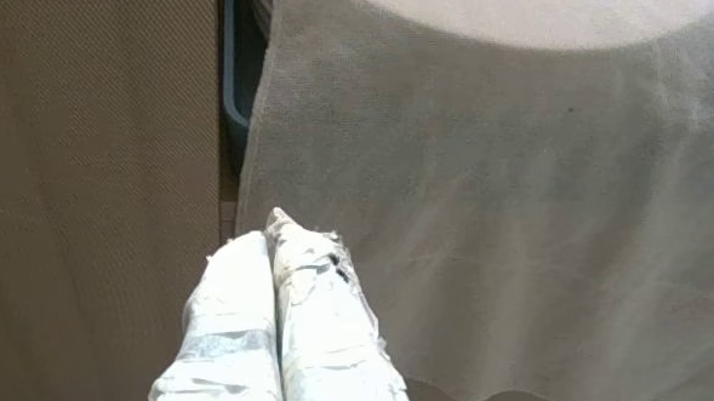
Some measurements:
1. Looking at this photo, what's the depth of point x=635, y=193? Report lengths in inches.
The range from the camera to point x=635, y=193 is 15.7 inches.
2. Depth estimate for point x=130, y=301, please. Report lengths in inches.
Point x=130, y=301 sits 16.1 inches from the camera.
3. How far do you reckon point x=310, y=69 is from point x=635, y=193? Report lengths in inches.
The distance separating point x=310, y=69 and point x=635, y=193 is roughly 6.8 inches.
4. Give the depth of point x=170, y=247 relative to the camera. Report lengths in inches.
The depth of point x=170, y=247 is 14.9 inches.
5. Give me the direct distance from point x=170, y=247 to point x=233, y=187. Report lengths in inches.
The real-world distance between point x=170, y=247 and point x=233, y=187 is approximately 1.8 inches.
